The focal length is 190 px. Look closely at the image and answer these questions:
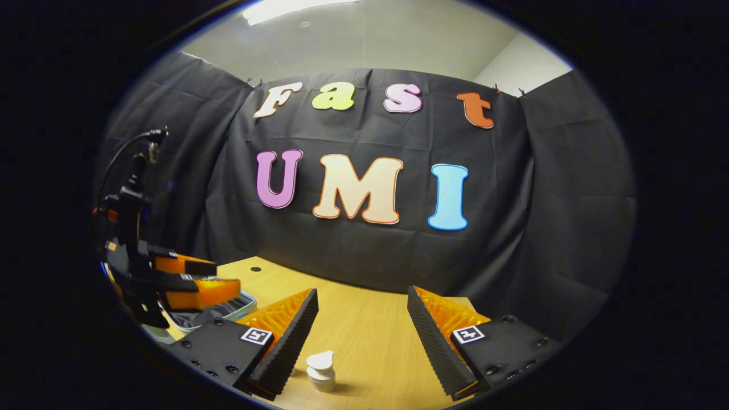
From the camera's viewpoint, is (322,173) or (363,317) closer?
(363,317)

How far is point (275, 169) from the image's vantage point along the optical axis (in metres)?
0.829

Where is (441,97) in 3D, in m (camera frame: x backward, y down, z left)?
(-0.774, -0.721, -0.427)

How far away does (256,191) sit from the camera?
84.6cm

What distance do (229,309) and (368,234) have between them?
0.638m

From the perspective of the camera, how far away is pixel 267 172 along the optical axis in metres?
0.828

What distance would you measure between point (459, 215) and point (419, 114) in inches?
23.70

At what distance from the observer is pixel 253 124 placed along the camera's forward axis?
88.5 centimetres

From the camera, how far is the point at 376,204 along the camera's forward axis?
764mm

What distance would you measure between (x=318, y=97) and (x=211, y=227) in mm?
1196

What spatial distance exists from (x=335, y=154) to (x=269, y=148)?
1.323ft

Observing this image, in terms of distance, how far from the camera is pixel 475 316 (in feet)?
0.264

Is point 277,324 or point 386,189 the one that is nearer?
point 277,324

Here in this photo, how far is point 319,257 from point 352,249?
0.554 ft

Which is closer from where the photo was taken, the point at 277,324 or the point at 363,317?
the point at 277,324

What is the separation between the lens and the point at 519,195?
70.0cm

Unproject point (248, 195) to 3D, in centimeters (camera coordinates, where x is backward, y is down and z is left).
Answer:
(-84.8, -9.5, 65.0)

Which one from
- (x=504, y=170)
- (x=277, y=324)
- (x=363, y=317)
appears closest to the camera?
(x=277, y=324)

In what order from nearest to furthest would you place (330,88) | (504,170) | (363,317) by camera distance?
(363,317), (504,170), (330,88)

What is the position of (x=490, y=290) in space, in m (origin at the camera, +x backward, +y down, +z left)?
(-0.703, 0.481, -0.654)

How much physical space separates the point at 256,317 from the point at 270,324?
1.4cm

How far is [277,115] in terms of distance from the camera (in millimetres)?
867

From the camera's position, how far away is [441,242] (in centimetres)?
72.2
